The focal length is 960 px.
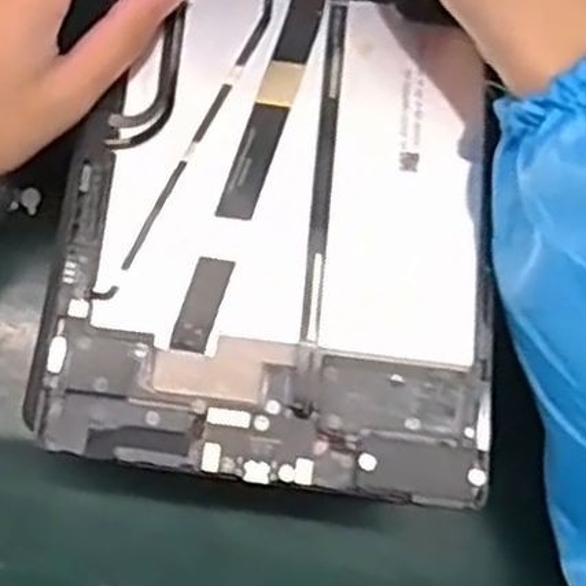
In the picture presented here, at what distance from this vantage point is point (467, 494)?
0.33 m

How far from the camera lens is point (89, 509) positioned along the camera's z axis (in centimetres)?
39.9

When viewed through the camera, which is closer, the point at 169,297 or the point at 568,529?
the point at 169,297

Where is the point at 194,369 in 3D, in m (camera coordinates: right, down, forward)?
(-0.034, 0.026, 0.334)

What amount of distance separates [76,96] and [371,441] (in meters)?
0.16

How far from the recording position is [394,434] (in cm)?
33.4

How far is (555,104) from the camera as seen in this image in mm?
316

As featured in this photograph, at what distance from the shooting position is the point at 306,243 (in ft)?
1.14

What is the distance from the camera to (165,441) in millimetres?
327

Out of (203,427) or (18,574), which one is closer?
(203,427)

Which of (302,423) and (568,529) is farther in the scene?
(568,529)

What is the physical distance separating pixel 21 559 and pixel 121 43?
0.21 meters

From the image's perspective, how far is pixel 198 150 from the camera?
13.79 inches

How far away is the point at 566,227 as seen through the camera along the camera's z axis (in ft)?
1.03

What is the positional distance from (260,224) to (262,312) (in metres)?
0.03

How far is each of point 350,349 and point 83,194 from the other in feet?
0.36

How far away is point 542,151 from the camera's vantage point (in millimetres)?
318

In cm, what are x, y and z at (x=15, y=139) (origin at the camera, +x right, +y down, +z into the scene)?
(-9.9, -5.5, 33.0)

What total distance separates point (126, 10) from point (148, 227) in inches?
3.12

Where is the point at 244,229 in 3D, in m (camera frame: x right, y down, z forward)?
(-0.018, -0.023, 0.347)

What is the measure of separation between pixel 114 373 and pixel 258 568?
119mm
